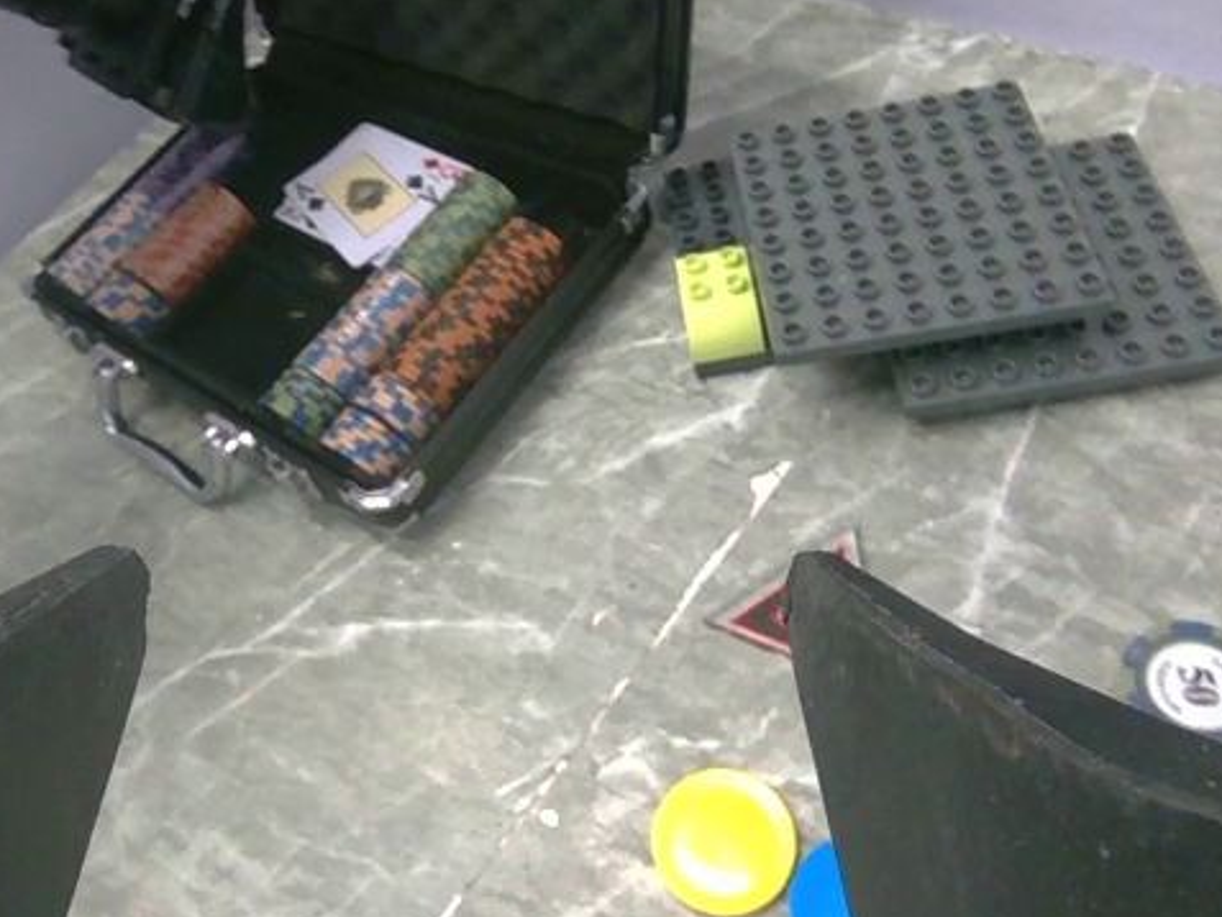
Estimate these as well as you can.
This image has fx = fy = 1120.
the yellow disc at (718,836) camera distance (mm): 390
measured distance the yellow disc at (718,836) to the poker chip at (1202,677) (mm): 161
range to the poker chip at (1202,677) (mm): 318
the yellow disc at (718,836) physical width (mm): 49
